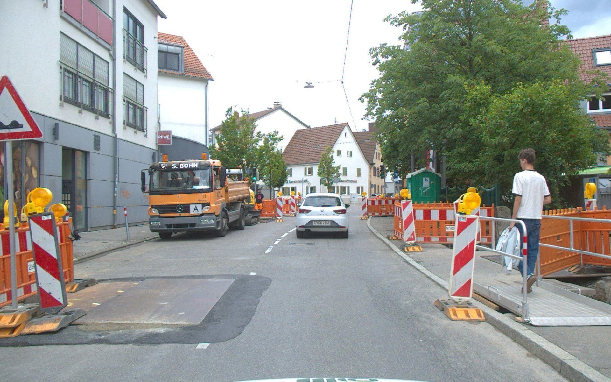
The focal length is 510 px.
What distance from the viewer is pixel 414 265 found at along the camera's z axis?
10.8 m

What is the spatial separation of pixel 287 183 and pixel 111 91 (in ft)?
176

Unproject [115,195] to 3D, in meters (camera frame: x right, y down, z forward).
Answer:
(-8.00, 0.29, 21.03)

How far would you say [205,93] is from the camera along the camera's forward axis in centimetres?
4148

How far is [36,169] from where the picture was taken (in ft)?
51.0

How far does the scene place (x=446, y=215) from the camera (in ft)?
43.8

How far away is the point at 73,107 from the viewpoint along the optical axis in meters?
17.8

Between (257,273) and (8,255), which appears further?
(257,273)

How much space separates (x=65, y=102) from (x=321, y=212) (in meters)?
9.15

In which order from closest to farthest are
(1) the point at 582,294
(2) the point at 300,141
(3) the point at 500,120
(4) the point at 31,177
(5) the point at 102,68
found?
(1) the point at 582,294 < (3) the point at 500,120 < (4) the point at 31,177 < (5) the point at 102,68 < (2) the point at 300,141

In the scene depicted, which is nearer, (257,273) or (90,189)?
(257,273)

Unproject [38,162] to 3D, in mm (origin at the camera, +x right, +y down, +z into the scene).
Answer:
(-8189, -719, 15440)

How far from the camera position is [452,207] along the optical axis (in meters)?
16.0

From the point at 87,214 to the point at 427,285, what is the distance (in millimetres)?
14522

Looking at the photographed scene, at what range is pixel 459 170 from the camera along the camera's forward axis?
1575cm

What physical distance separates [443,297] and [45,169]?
13.2m

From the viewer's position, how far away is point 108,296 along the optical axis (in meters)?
7.59

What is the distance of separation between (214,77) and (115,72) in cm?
2134

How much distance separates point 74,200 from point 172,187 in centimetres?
347

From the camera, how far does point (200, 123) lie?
41.2 meters

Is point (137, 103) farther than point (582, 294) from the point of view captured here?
Yes

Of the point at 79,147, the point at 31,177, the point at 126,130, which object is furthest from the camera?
the point at 126,130

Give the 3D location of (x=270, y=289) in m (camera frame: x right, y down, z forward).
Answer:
(-0.64, 1.51, 8.04)
